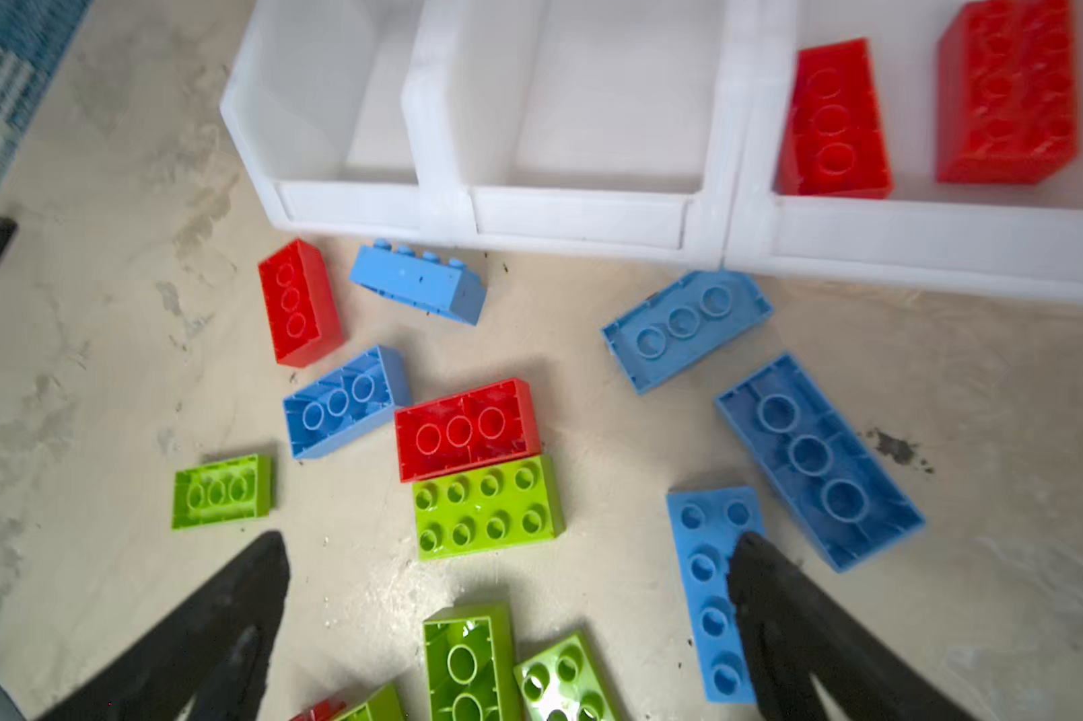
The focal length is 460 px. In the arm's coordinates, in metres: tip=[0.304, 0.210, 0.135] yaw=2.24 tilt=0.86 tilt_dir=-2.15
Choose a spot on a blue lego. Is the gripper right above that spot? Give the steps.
Blue lego: pixel (699, 563)
Where the gripper would land: (597, 524)
Gap right in the image ≈ 0.040 m
Gap up in the image ≈ -0.010 m
Image right, in the arm's axes = (cos(yaw), sin(yaw)) = (cos(2.24), sin(2.24)) = (-0.620, 0.784)
Image up, in the arm's axes = (-sin(yaw), cos(yaw)) = (-0.784, -0.620)
Move = gap right * image right + gap up * image up = 0.040 * (-0.620, 0.784) + (-0.010) * (-0.784, -0.620) = (-0.017, 0.038) m
New position = tip + move = (0.304, 0.210) + (-0.017, 0.038) = (0.287, 0.248) m
Distance to move = sqrt((-0.017)^2 + 0.038^2) = 0.042 m
Lined up (within 0.02 m)? 0.042 >= 0.02, so no
